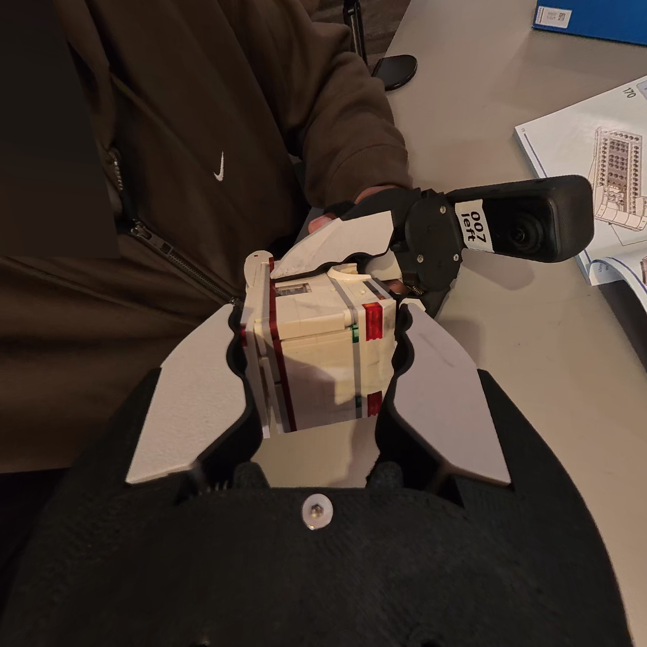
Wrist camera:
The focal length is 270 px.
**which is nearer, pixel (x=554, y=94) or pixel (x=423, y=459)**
pixel (x=423, y=459)

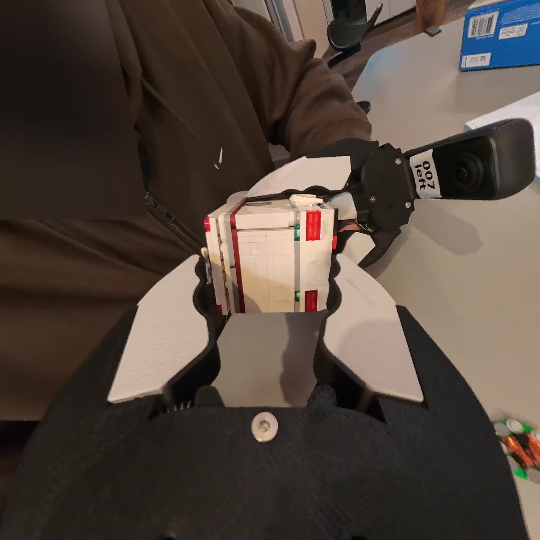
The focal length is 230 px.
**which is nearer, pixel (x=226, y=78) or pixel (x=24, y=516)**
pixel (x=24, y=516)

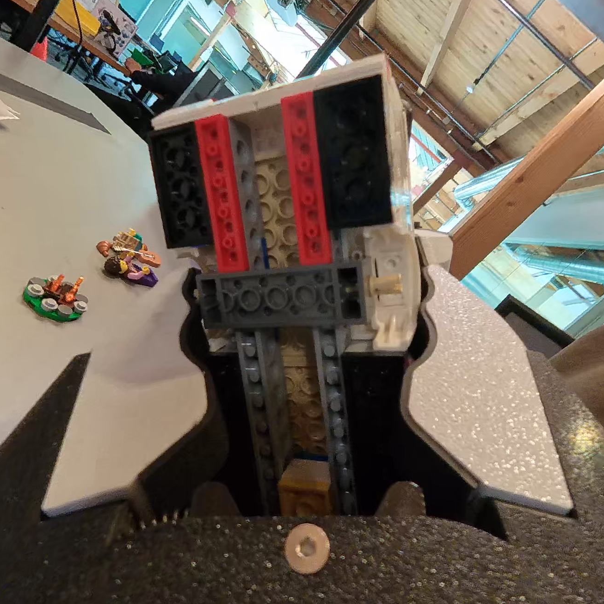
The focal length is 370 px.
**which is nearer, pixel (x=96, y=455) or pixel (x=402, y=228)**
pixel (x=96, y=455)

